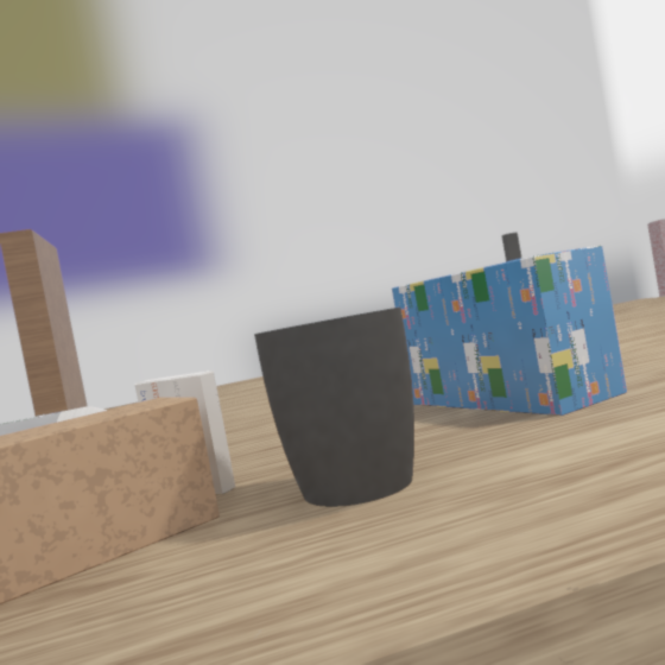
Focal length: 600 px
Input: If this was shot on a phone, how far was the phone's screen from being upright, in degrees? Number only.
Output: 2
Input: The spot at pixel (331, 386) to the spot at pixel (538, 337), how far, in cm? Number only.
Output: 15
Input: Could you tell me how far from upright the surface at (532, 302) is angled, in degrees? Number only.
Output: 0
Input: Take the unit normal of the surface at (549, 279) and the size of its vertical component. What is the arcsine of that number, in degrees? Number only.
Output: 0
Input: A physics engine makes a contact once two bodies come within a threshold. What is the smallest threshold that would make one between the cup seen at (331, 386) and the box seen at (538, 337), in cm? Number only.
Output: 10
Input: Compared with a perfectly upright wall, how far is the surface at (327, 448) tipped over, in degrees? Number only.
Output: 8
